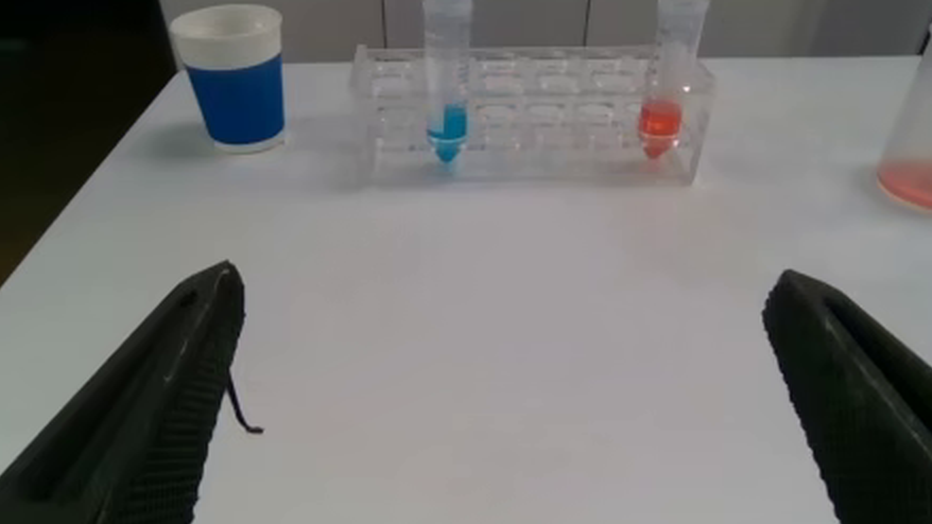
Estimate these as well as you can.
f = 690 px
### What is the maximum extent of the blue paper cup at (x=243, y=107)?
109 mm end to end.

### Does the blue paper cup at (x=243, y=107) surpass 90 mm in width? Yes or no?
No.

